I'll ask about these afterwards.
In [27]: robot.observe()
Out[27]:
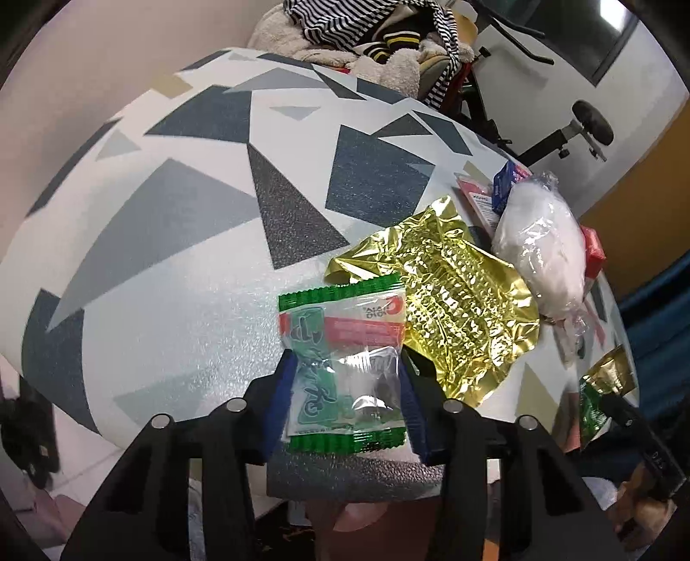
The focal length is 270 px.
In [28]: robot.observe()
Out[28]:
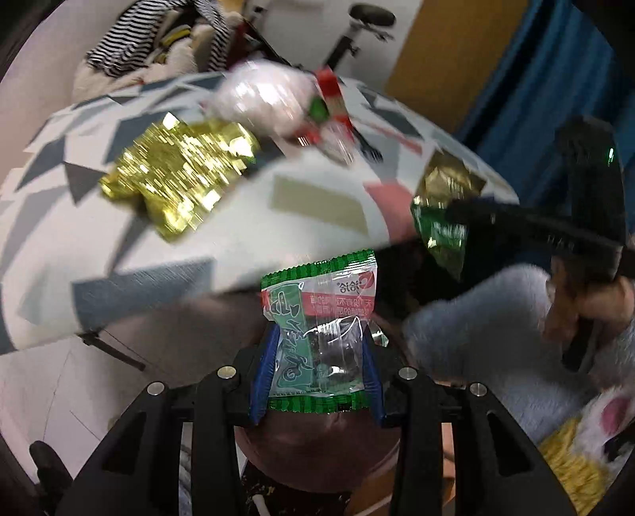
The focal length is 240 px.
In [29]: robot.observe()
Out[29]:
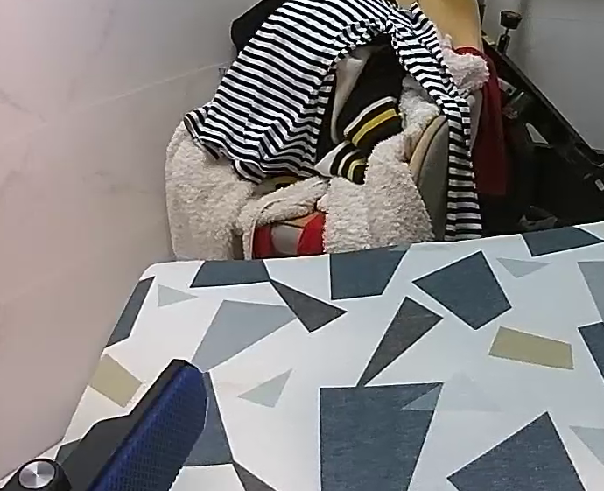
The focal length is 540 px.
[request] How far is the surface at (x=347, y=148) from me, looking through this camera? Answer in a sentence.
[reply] That's 0.948 metres.
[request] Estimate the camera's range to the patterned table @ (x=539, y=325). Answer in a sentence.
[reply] That's 0.536 metres.
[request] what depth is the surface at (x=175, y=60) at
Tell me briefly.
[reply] Depth: 1.154 metres.
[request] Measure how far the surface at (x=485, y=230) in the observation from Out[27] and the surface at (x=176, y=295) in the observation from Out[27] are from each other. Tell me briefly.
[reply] roughly 0.263 metres
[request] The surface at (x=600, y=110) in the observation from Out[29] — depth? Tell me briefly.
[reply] 1.302 metres.
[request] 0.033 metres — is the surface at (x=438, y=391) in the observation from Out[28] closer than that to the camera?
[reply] no
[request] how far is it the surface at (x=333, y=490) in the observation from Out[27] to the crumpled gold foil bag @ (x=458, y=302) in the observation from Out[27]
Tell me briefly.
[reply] approx 0.130 metres
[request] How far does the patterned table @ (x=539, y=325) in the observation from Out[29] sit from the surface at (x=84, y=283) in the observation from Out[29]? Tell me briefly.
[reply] roughly 0.970 metres
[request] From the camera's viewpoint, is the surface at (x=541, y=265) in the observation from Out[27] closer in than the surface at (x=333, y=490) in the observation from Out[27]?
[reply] no
